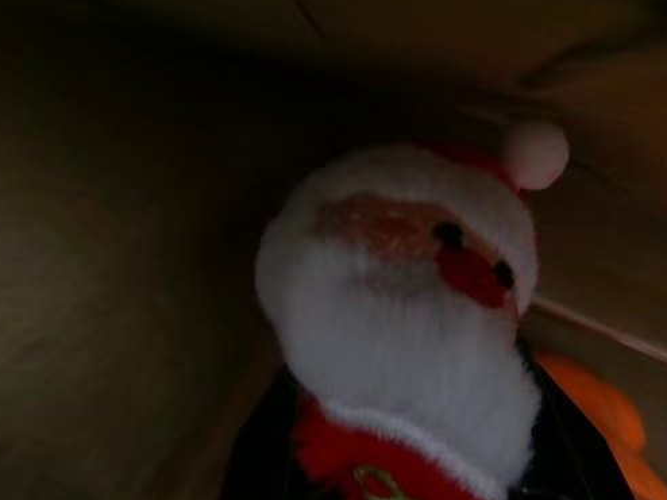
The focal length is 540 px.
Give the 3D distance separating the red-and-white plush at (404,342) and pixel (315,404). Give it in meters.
About 0.015m apart.
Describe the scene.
A plush Santa with a fluffy white beard and a red hat with a white pom-pom is seen close up in a dim, brownish space. Dark gripper parts are on either side of its lower body. Something bright orange is partly visible at the lower right.
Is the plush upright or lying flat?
Roughly upright, tilted
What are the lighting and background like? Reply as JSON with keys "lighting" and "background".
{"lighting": "dim", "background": "plain brownish surfaces"}
